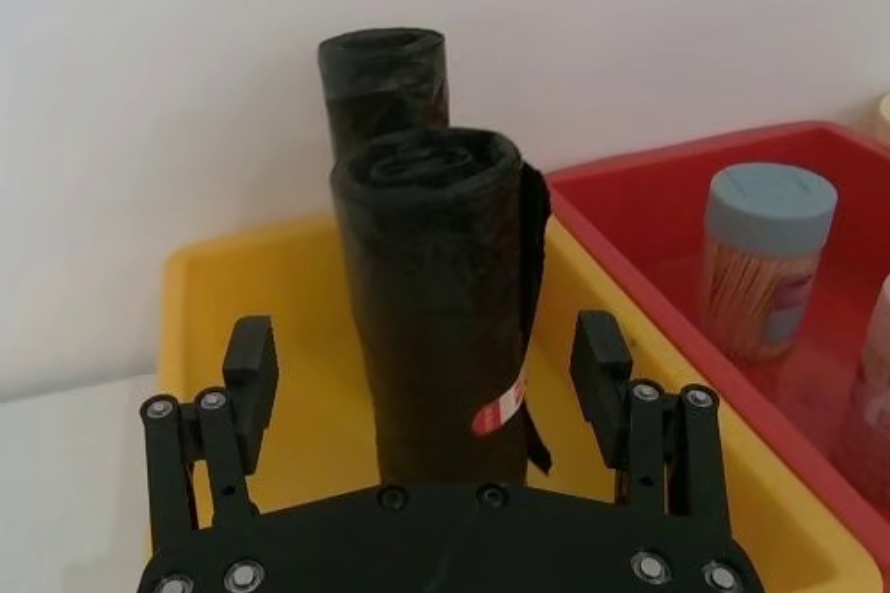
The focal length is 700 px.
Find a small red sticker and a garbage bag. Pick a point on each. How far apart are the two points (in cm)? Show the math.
Small red sticker: at (500, 407), depth ≈ 18.9 cm
Garbage bag: at (430, 316), depth ≈ 16.6 cm
Difference in the image plane ≈ 3.3 cm
Depth difference = 18.9 - 16.6 = 2.3 cm
Straight-line distance = sqrt(difference in the image plane^2 + depth difference^2) = sqrt(3.3^2 + 2.3^2) = 4.0 cm
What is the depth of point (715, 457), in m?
0.14
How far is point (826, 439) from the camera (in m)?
0.29
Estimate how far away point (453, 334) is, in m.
0.17
